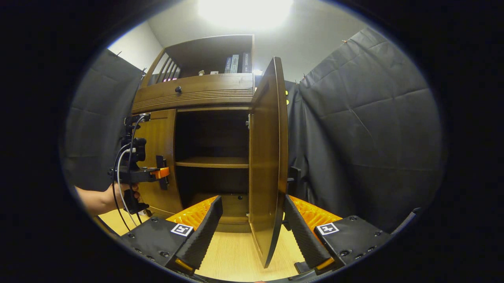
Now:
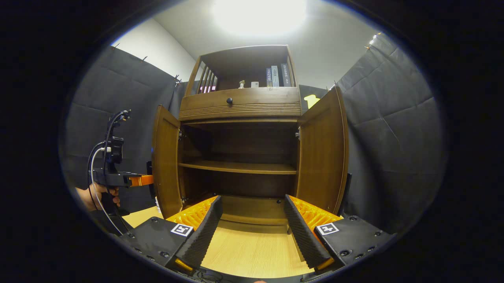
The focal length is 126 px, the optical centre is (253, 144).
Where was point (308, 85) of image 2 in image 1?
hidden
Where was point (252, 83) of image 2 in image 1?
[212, 73]
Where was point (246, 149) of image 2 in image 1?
[202, 142]
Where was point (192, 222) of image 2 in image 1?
on the gripper
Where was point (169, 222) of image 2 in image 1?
on the gripper
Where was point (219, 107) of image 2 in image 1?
[168, 97]
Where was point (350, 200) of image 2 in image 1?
[320, 195]
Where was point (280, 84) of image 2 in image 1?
[238, 72]
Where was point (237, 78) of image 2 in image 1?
[198, 68]
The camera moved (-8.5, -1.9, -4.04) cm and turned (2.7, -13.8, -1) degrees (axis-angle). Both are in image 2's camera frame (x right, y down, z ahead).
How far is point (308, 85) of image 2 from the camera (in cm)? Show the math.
Match in image 1: hidden, so can't triangulate
Depth by eye ~ 133.2 cm
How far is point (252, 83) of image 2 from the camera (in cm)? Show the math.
Match in image 1: (212, 73)
Lens distortion: too large to triangulate
Depth by eye ~ 77.3 cm
